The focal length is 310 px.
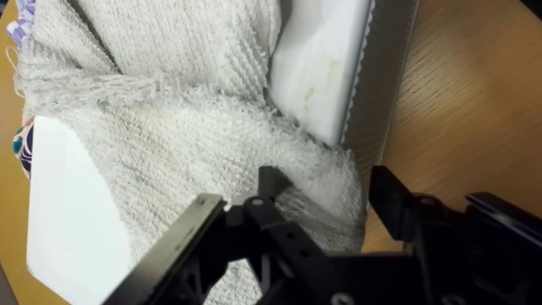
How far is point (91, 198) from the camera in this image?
245 mm

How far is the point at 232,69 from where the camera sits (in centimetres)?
16.9

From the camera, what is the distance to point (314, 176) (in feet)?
0.536

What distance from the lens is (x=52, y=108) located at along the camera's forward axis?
0.243m

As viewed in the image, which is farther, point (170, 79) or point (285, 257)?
point (170, 79)

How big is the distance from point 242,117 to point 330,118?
0.047m

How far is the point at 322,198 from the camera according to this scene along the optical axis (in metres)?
0.164

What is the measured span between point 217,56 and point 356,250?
136 millimetres

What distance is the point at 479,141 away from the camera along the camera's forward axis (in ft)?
0.877

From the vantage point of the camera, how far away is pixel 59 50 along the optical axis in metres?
0.249

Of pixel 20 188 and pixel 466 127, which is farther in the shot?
pixel 20 188

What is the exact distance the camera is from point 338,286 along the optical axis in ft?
0.240

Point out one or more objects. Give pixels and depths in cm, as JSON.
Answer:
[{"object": "cloth", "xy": [186, 139], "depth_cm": 19.2}]

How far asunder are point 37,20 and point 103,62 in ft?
0.295

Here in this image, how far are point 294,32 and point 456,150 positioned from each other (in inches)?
7.82

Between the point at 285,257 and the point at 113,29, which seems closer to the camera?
the point at 285,257

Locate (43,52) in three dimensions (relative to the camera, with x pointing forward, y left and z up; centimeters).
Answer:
(24.9, 18.2, 8.1)

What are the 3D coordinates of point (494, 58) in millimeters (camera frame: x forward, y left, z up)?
(260, -187, 79)
